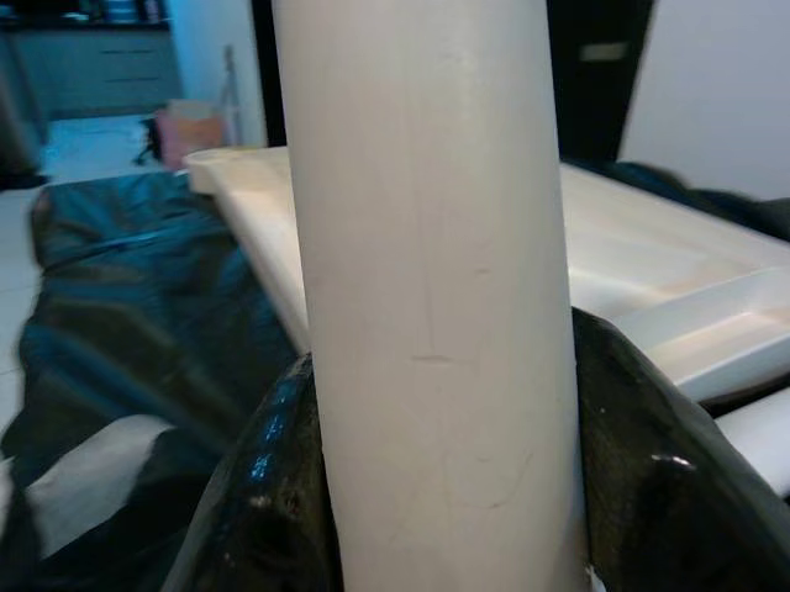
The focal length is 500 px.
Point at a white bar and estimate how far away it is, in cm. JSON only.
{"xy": [421, 104], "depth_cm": 6.0}
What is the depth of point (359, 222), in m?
0.06
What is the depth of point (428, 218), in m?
0.06
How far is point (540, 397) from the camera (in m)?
0.06
